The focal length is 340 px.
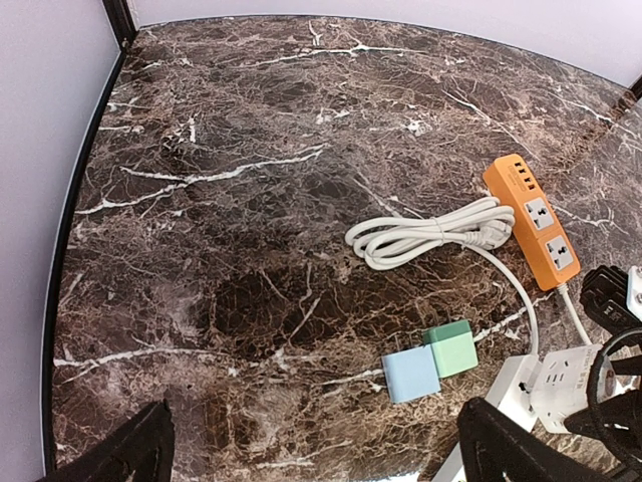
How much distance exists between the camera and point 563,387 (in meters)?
0.196

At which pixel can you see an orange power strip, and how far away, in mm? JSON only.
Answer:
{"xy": [532, 221], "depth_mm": 321}

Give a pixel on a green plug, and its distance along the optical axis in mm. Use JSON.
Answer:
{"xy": [449, 347], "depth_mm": 270}

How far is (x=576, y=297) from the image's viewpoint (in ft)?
1.066

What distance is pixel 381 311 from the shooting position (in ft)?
1.000

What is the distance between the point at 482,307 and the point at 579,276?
0.536 ft

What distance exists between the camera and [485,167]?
14.96 inches

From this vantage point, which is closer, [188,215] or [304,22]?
[188,215]

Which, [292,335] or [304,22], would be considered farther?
[304,22]

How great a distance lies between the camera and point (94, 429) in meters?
0.239

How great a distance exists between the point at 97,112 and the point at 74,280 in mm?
269

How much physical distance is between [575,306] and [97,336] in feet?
1.692

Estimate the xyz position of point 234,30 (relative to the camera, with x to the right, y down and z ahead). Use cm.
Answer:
(-11.9, -32.0, 44.5)

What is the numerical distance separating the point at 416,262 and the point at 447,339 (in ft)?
0.277

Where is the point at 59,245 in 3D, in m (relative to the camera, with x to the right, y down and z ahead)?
(-0.311, 0.004, 0.345)

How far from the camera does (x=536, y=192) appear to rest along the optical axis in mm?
336

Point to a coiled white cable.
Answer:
[431, 233]

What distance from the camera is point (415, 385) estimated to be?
257 millimetres

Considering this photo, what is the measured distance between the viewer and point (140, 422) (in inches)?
2.95

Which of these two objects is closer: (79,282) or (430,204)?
(79,282)

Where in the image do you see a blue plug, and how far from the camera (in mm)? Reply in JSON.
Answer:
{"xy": [409, 375], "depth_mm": 260}
